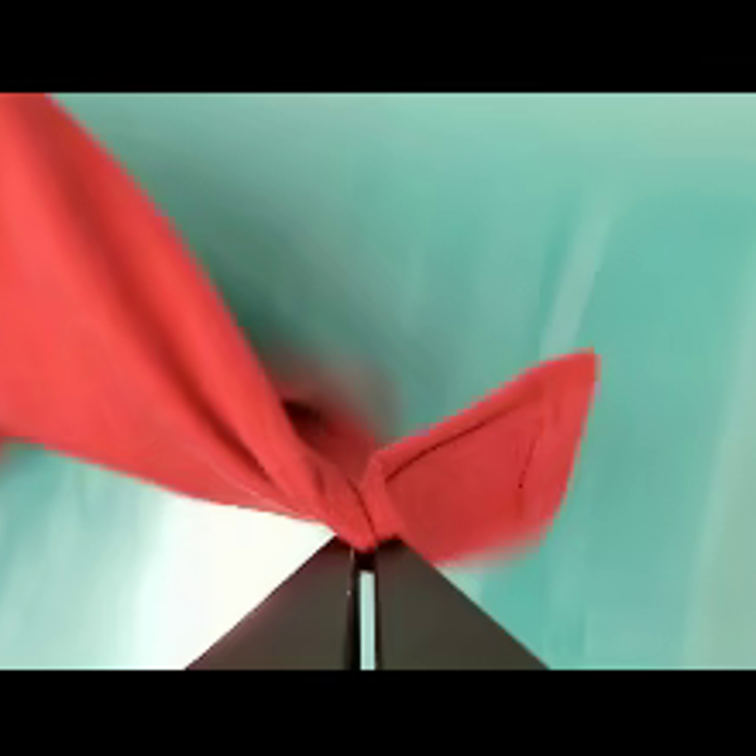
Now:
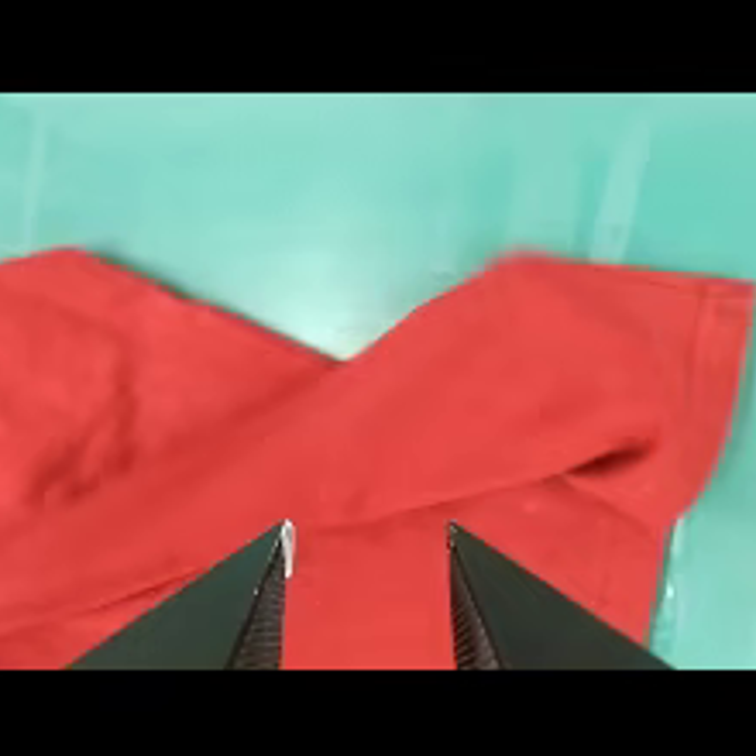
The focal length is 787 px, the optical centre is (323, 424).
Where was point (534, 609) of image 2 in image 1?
on the gripper
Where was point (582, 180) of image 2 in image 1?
out of view
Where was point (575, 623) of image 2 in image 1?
on the gripper
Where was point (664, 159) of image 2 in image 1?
out of view
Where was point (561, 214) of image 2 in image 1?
out of view
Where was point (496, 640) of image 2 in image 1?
on the gripper
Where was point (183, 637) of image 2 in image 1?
on the gripper
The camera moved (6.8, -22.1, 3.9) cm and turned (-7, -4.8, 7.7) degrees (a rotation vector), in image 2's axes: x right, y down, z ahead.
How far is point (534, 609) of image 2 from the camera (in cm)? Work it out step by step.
Match in image 1: it moves with the camera, so can't triangulate
Estimated depth ≈ 12.1 cm
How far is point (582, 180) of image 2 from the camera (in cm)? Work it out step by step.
Match in image 1: out of view, so can't triangulate
Estimated depth ≈ 34.7 cm
